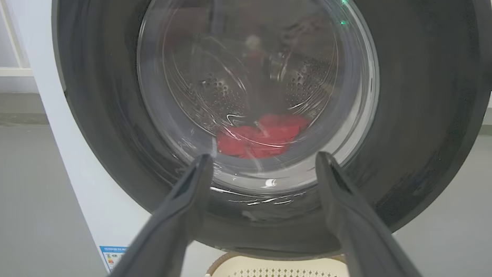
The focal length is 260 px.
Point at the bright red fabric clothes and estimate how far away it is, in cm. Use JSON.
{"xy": [262, 134], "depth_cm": 45.5}
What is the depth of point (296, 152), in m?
0.439
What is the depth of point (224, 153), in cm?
45.0
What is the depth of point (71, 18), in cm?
28.4
